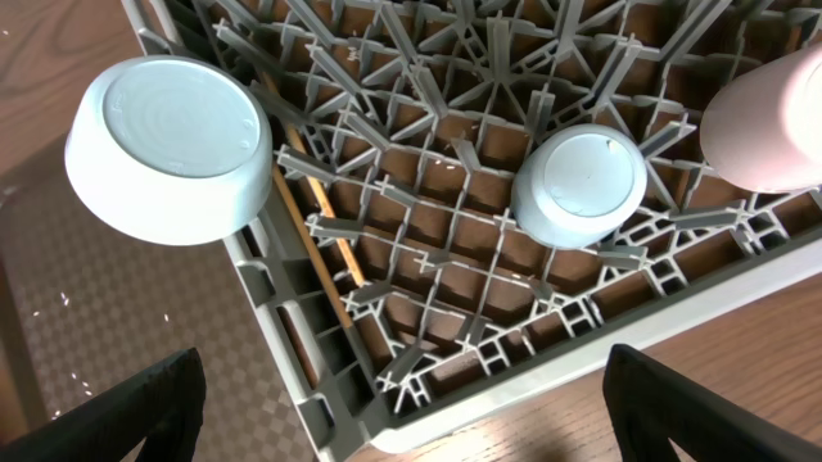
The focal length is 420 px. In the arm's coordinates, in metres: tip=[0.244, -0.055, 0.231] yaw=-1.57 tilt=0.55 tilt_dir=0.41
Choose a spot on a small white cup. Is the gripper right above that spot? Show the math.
Small white cup: at (581, 180)
Spot straight below the gripper: (479, 297)
Gap right in the picture ~ 0.059 m
Gap up in the picture ~ 0.069 m
Picture right, in the arm's axes = (cos(yaw), sin(yaw)) = (cos(-1.57), sin(-1.57)) = (0.001, -1.000)
Picture up, in the arm's axes = (-sin(yaw), cos(yaw)) = (1.000, 0.001)
Move = gap right * picture right + gap up * picture up = 0.059 * (0.001, -1.000) + 0.069 * (1.000, 0.001) = (0.069, -0.059) m
Goal = tip + move = (0.244, -0.055) + (0.069, -0.059) = (0.313, -0.114) m
Distance to move = sqrt(0.069**2 + (-0.059)**2) = 0.091 m
Lined up (within 0.02 m)? 0.091 >= 0.02, so no
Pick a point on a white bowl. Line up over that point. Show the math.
White bowl: at (170, 141)
Spot straight below the gripper: (479, 297)
Gap right in the picture ~ -0.157 m
Gap up in the picture ~ 0.091 m
Picture right, in the arm's axes = (cos(yaw), sin(yaw)) = (cos(-1.57), sin(-1.57)) = (0.001, -1.000)
Picture up, in the arm's axes = (-sin(yaw), cos(yaw)) = (1.000, 0.001)
Move = gap right * picture right + gap up * picture up = -0.157 * (0.001, -1.000) + 0.091 * (1.000, 0.001) = (0.091, 0.157) m
Goal = tip + move = (0.244, -0.055) + (0.091, 0.157) = (0.335, 0.102) m
Distance to move = sqrt(0.091**2 + 0.157**2) = 0.181 m
Lined up to begin with (within 0.02 m)? 0.181 >= 0.02, so no
